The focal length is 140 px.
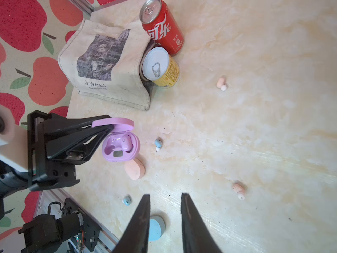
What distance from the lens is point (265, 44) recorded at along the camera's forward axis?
0.287m

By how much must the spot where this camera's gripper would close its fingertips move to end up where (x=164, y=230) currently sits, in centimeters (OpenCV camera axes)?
(-0.9, 17.2, 23.1)

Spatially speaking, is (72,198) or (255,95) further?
(72,198)

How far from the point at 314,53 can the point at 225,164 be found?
0.782ft

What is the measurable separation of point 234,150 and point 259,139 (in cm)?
4.7

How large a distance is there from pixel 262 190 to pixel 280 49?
0.249 meters

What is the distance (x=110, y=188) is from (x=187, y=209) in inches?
16.50

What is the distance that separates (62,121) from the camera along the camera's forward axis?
0.573ft

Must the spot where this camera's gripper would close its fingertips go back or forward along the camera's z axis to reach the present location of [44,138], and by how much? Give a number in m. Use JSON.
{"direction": "forward", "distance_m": 0.069}

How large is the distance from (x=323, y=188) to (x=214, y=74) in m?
0.260

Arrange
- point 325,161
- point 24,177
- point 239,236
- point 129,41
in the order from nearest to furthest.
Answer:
point 24,177 → point 325,161 → point 239,236 → point 129,41

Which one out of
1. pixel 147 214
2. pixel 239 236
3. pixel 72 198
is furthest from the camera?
pixel 72 198

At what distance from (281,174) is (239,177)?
67 millimetres

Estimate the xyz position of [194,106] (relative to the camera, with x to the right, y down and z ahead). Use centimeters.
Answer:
(6.1, -4.5, 34.0)

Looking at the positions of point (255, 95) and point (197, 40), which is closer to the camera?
point (255, 95)

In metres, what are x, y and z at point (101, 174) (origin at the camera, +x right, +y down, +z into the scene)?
(-0.218, 0.145, 0.458)

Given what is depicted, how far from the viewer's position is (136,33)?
389 millimetres

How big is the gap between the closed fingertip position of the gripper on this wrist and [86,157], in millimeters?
141

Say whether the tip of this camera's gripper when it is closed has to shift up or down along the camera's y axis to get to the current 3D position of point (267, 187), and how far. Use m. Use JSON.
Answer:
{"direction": "down", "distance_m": 0.053}

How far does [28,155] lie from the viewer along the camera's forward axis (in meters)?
0.163

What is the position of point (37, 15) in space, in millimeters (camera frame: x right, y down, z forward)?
(-502, -397, 511)

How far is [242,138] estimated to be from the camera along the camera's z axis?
0.287m

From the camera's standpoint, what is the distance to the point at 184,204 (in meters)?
0.086

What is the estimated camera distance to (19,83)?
0.502m

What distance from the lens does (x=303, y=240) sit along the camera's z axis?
0.233 metres

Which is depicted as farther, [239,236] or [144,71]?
[144,71]

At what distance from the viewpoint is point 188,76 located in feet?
1.164
